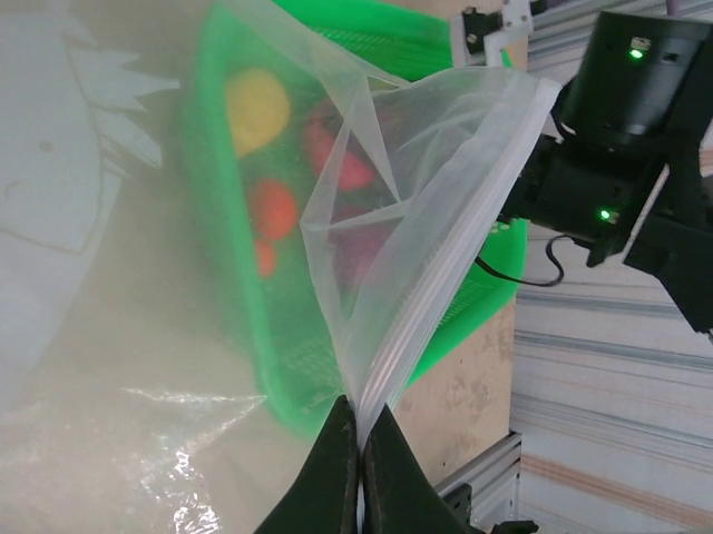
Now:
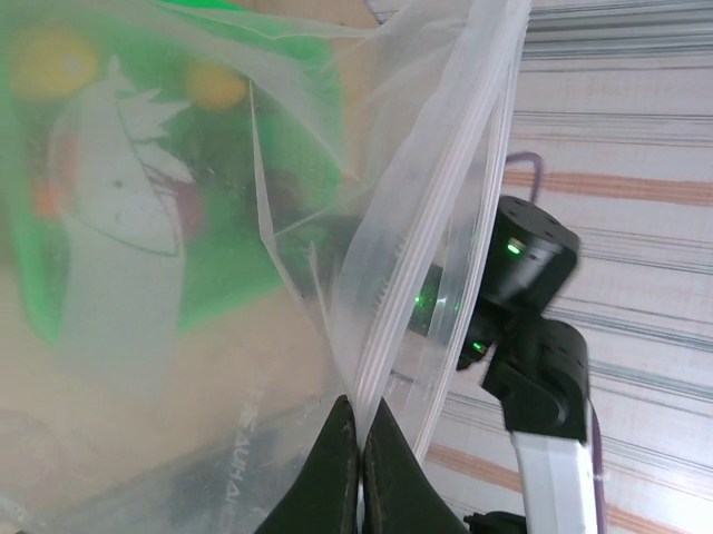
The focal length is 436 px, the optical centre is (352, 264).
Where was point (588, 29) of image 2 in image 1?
out of view
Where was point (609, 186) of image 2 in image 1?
out of view
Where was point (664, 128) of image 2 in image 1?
out of view
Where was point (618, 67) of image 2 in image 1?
out of view
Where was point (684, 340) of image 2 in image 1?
out of view
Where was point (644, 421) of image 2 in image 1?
out of view
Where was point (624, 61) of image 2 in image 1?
out of view
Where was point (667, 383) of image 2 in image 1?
out of view
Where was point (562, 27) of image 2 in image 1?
out of view
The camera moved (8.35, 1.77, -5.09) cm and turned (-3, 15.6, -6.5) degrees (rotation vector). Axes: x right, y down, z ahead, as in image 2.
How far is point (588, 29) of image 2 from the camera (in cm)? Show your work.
Same point in image 1: out of view, so can't triangulate
Depth by eye ≈ 71.2 cm
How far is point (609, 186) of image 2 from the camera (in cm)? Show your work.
Same point in image 1: out of view, so can't triangulate
Depth by eye ≈ 71.1 cm
